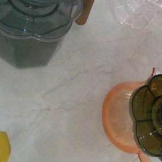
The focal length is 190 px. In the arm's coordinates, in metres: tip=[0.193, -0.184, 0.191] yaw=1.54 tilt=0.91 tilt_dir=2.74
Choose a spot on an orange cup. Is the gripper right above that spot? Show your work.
Orange cup: pixel (119, 118)
Going straight down, the gripper lands at: (43, 144)
Error right in the image: about 0.103 m
Error up in the image: about 0.035 m
Image right, in the arm's axes = (cos(yaw), sin(yaw)) = (cos(1.54), sin(1.54)) = (0.031, 1.000)
Image up, in the arm's axes = (-sin(yaw), cos(yaw)) = (-1.000, 0.031)
Move = error right * image right + error up * image up = 0.103 * (0.031, 1.000) + 0.035 * (-1.000, 0.031) = (-0.032, 0.104) m
Target = tip + move = (0.193, -0.184) + (-0.032, 0.104) = (0.161, -0.080) m
Length of the move = sqrt((-0.032)^2 + 0.104^2) = 0.109 m
Lined up (within 0.02 m)? 0.109 >= 0.02, so no
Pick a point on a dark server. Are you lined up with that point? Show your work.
Dark server: pixel (24, 44)
Going straight down, the gripper lands at: (43, 144)
Error right in the image: about -0.041 m
Error up in the image: about 0.093 m
Image right, in the arm's axes = (cos(yaw), sin(yaw)) = (cos(1.54), sin(1.54)) = (0.031, 1.000)
Image up, in the arm's axes = (-sin(yaw), cos(yaw)) = (-1.000, 0.031)
Move = error right * image right + error up * image up = -0.041 * (0.031, 1.000) + 0.093 * (-1.000, 0.031) = (-0.094, -0.038) m
Target = tip + move = (0.193, -0.184) + (-0.094, -0.038) = (0.099, -0.222) m
Length of the move = sqrt((-0.094)^2 + (-0.038)^2) = 0.101 m
Lined up (within 0.02 m)? 0.101 >= 0.02, so no
